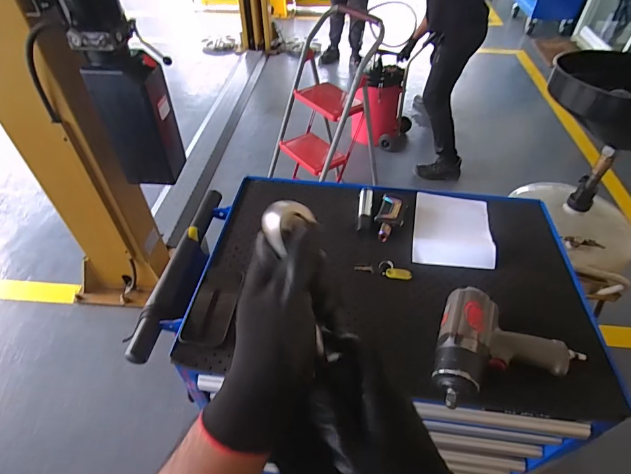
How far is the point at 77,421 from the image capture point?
58.80 inches

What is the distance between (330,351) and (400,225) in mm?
501

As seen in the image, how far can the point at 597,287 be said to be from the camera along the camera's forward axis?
1.144 metres

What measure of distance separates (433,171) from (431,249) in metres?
1.925

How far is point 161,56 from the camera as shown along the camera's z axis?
1.289 meters

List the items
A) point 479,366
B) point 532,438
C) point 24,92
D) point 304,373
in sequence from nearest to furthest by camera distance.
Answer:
point 304,373 < point 479,366 < point 532,438 < point 24,92

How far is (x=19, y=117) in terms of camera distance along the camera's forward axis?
1.427 meters

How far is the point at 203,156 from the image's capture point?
280.8cm

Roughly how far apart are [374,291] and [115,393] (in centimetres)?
140.6

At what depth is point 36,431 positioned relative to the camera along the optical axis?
1445mm

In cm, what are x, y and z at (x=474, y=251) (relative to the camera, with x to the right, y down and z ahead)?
(30.2, 2.7, 72.8)

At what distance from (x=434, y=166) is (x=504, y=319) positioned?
79.30 inches

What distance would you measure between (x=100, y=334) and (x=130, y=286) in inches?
9.60

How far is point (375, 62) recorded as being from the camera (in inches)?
104.55

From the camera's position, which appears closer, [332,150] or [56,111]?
[56,111]

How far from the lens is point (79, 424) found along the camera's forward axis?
4.898ft

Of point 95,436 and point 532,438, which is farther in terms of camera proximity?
point 95,436

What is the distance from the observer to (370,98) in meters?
2.691

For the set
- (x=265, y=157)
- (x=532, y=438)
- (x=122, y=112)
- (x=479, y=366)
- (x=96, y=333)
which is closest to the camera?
(x=479, y=366)

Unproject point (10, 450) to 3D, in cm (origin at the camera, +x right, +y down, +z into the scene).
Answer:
(-110.7, 77.6, 139.3)

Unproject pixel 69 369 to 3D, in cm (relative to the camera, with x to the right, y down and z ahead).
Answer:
(-105.0, 56.5, 163.8)

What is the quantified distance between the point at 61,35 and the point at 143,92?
0.917ft
